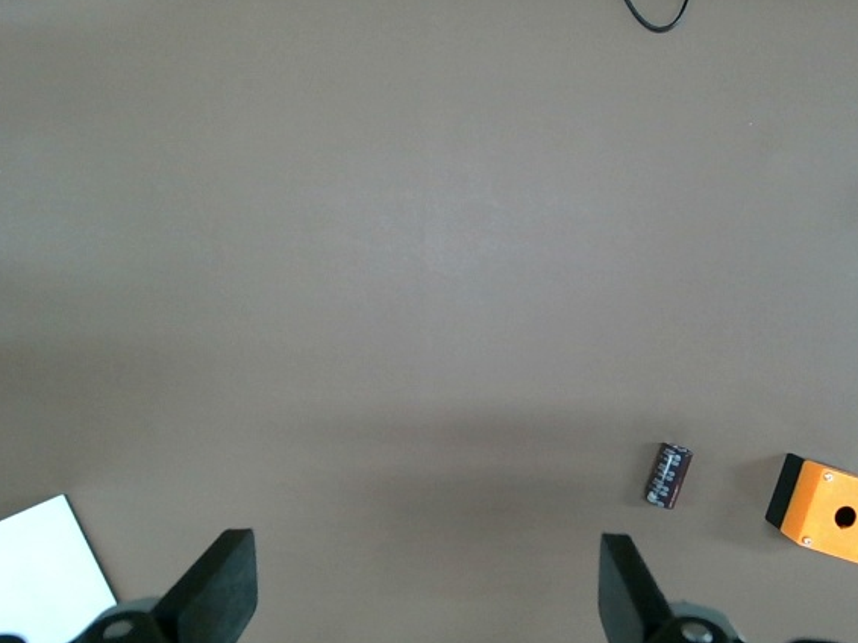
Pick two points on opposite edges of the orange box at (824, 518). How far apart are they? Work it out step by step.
Actual size ≈ 8.0 cm
Edge pixels: (814, 548), (842, 470)
Size in pixels = √((842 - 814)² + (548 - 470)²) = 83 px
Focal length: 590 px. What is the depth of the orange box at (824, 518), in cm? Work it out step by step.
Distance from the camera = focal length · actual size / size in pixels = 590 · 8.0 / 83 = 56.9 cm
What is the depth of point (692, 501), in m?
0.615
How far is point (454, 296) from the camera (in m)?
0.602
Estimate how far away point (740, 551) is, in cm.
61.9
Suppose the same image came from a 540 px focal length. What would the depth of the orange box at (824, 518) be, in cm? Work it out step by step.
Distance from the camera = focal length · actual size / size in pixels = 540 · 8.0 / 83 = 52.0 cm
